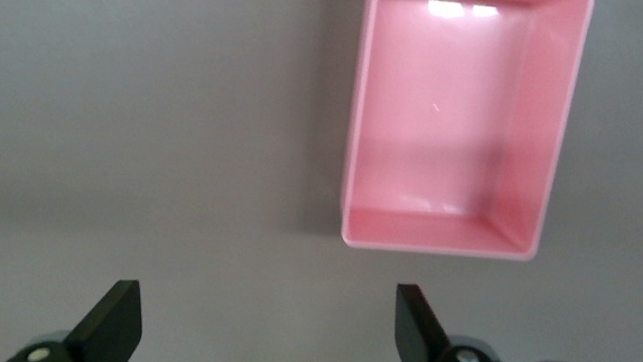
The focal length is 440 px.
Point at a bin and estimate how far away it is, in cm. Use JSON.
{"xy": [460, 104], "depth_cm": 58.5}
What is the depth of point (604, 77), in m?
0.583
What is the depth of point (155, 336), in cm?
64.6
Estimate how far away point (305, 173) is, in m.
0.599
